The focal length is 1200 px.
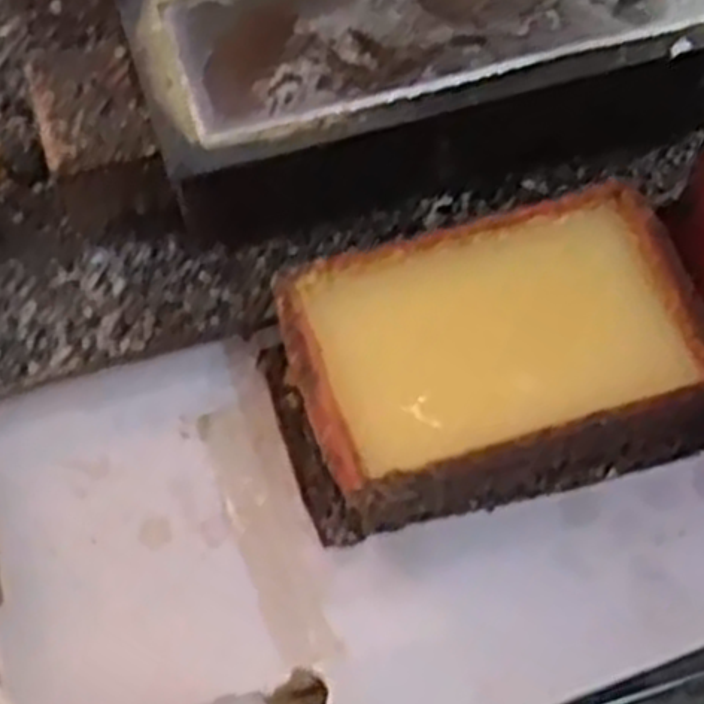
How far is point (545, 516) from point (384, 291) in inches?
5.62

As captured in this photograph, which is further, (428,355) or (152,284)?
(152,284)

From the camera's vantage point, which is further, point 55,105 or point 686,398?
point 55,105

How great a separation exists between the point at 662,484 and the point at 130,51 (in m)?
0.366

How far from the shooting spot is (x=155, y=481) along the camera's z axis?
629mm

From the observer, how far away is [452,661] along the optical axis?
0.574 m

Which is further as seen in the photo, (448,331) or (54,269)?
(54,269)

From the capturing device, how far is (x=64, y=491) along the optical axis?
24.64 inches

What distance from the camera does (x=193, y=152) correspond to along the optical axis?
616 millimetres

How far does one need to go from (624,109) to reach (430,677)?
33.4 cm

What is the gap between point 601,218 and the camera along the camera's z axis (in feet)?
2.042

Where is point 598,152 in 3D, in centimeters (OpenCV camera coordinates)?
(14.6, -11.7, 70.5)

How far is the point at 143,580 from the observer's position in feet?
1.990

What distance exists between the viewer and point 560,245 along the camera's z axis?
0.617 meters

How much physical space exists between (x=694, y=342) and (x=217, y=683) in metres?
0.288

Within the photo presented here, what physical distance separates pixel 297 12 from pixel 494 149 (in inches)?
5.20

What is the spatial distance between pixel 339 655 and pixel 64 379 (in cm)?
20.8

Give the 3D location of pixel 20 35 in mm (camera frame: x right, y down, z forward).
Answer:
(-208, -199, 780)

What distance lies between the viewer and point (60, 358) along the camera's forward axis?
0.659 m

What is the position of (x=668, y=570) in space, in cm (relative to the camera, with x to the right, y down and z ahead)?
(16.1, 11.1, 59.3)

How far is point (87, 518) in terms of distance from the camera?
62.0 cm
